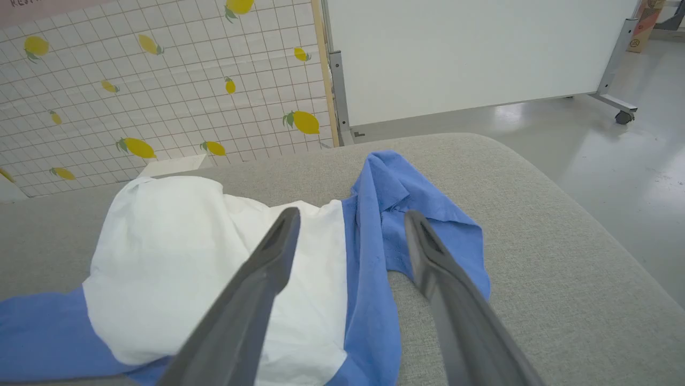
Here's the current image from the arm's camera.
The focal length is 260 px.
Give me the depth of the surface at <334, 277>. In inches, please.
Depth: 9 in.

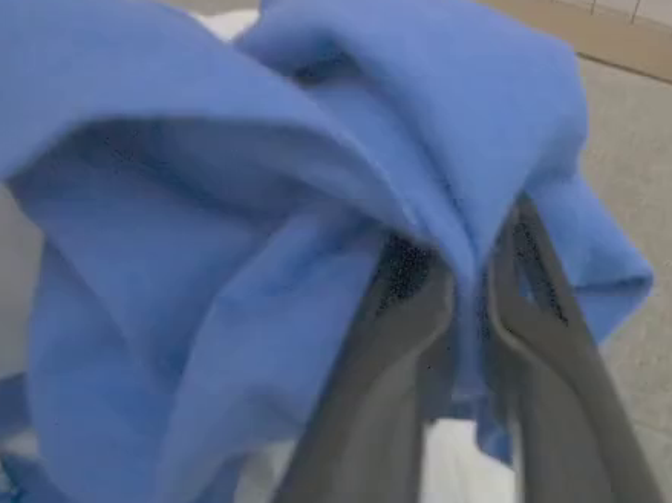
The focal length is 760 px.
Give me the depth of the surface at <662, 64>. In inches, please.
Depth: 33 in.

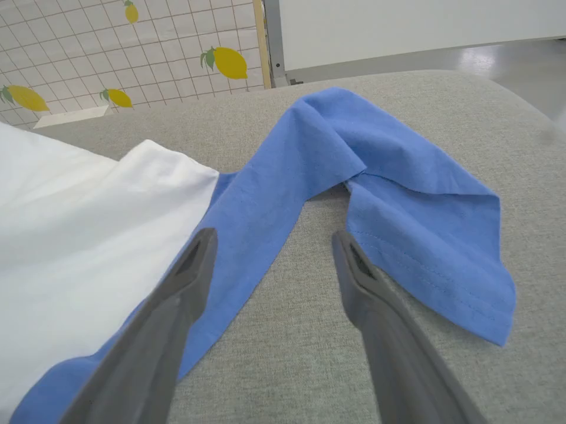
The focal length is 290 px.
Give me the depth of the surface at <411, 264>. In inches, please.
Depth: 7 in.

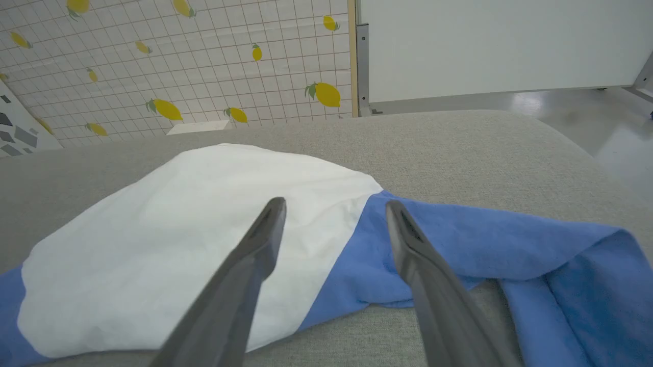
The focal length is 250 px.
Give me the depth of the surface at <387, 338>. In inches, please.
Depth: 6 in.

